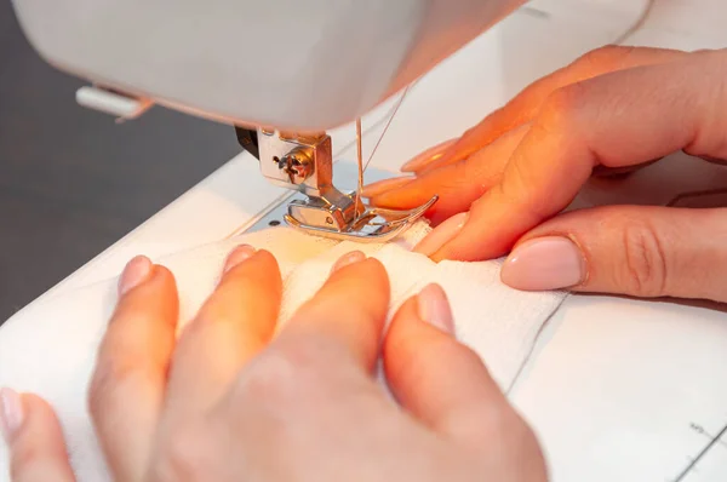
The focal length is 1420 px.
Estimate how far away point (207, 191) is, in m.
0.32
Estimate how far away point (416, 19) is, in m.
0.23
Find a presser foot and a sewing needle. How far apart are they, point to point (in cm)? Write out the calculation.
Presser foot: at (358, 225), depth ≈ 28.8 cm
Sewing needle: at (360, 165), depth ≈ 28.3 cm
Difference in the image plane ≈ 1.2 cm
Depth difference = 28.8 - 28.3 = 0.5 cm
Total distance = √(difference in the image plane² + depth difference²) = √(1.2² + 0.5²) = 1.3 cm
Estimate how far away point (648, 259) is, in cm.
27.0
